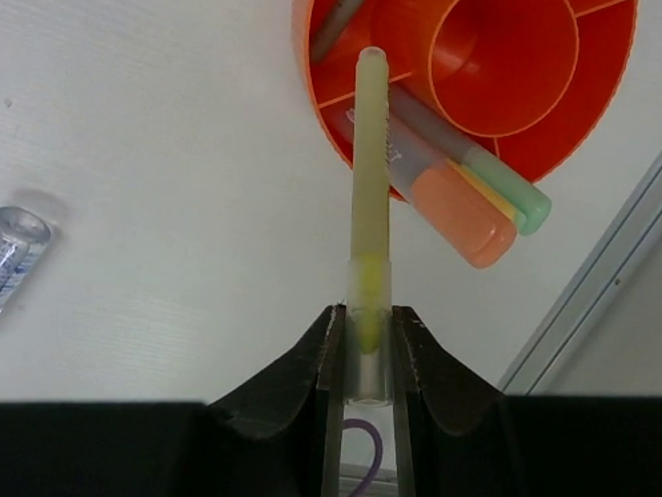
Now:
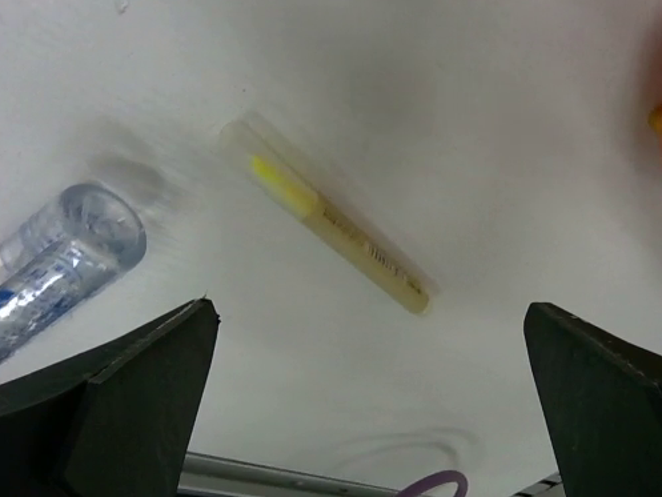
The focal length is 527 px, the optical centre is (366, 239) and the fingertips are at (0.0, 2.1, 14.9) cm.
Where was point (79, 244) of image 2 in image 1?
[10, 238]
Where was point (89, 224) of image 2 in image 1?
[14, 227]
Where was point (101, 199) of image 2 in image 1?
[19, 215]
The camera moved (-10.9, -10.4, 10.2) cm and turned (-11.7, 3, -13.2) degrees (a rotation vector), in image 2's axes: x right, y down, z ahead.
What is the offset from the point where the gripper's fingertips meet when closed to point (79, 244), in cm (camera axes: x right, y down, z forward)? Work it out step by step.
Match in image 1: (10, 238)
Lens distortion: small
Without the rotation = (10, 238) rotated by (11.7, -3, 13.2) degrees = (-23, 35)
Parallax in y = 35 - 244 = -209 px
Pixels from centre = 35 - 239 = -204 px
Depth = (focal length · move down - pixels from centre · move ahead) / parallax = (527 · (-10.4) - (-204) · 10.2) / (-209) = (-5480.8 - (-2080.8)) / (-209) = -3400 / (-209) = 16.3 cm
Right of the camera = (x - centre x) · depth / focal length = (79 - 366) · 16.3 / 527 = -8.9 cm
Down from the camera = (y - centre y) · depth / focal length = (244 - 239) · 16.3 / 527 = 0.2 cm
From the fingertips = (right, down, depth) - fingertips = (-8.9, 0.2, 16.3) - (0.0, 2.1, 14.9) = (-8.9, -1.9, 1.4) cm
Is that point where the fingertips would close? no
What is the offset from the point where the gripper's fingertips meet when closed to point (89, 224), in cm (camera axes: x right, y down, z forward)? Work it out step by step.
Match in image 1: (14, 227)
Lens distortion: small
Without the rotation = (14, 227) rotated by (11.7, -3, 13.2) degrees = (-18, 24)
Parallax in y = 24 - 224 = -200 px
Pixels from centre = 24 - 239 = -215 px
Depth = (focal length · move down - pixels from centre · move ahead) / parallax = (527 · (-10.4) - (-215) · 10.2) / (-200) = (-5480.8 - (-2193)) / (-200) = -3287.8 / (-200) = 16.4 cm
Right of the camera = (x - centre x) · depth / focal length = (89 - 366) · 16.4 / 527 = -8.6 cm
Down from the camera = (y - centre y) · depth / focal length = (224 - 239) · 16.4 / 527 = -0.5 cm
From the fingertips = (right, down, depth) - fingertips = (-8.6, -0.5, 16.4) - (0.0, 2.1, 14.9) = (-8.6, -2.6, 1.5) cm
Is that point where the fingertips would close? no
